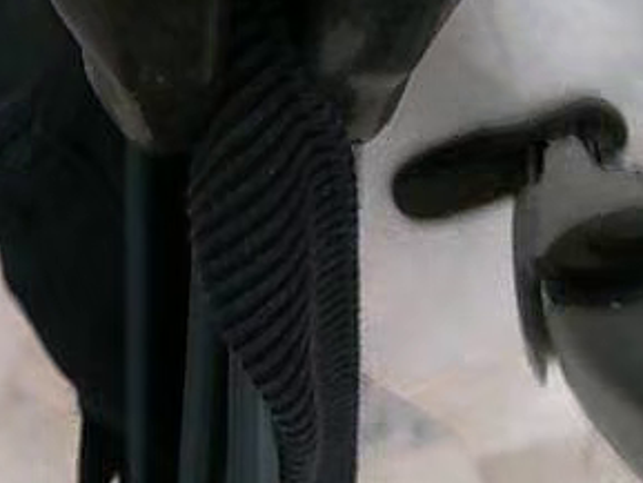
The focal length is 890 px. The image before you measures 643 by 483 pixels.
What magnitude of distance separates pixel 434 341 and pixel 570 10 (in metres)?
0.312

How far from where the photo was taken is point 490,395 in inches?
34.54

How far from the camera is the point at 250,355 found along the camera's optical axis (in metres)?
0.078

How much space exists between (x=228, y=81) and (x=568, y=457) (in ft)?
2.966

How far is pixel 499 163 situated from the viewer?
0.750m

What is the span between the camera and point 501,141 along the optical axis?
29.79 inches

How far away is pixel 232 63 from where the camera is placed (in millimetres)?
68

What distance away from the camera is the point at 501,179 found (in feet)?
2.474

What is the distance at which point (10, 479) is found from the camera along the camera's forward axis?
901 mm

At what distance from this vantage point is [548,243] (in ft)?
1.566

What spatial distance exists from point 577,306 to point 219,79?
38.0cm

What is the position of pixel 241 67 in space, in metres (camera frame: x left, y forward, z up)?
(0.006, 0.068, 0.013)

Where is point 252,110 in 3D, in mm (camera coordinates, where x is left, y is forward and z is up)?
(5, 69, 10)

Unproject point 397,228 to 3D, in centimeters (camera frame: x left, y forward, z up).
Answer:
(-6.3, 79.3, 1.2)

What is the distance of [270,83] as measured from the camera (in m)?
0.069
